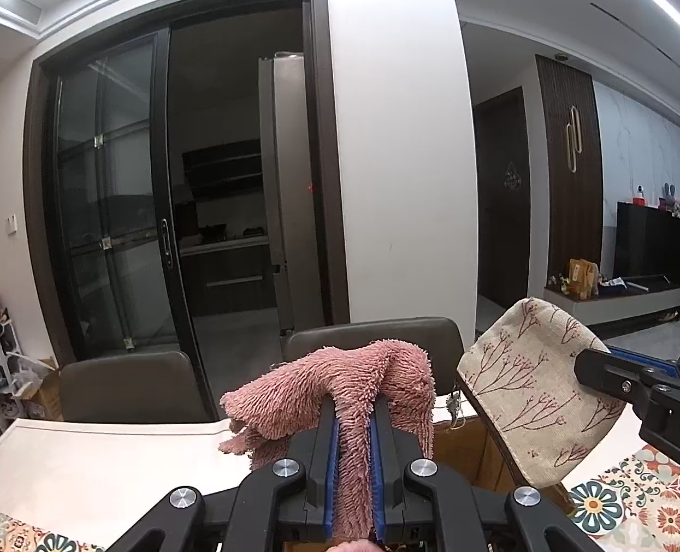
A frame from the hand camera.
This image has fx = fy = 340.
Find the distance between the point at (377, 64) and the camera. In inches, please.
46.8 inches
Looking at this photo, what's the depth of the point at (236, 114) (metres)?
3.050 metres
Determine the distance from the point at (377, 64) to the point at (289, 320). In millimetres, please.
1267 millimetres
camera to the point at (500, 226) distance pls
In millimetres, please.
3052 millimetres
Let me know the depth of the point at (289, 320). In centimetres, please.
166.4 centimetres
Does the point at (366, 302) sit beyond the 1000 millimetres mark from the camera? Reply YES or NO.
YES
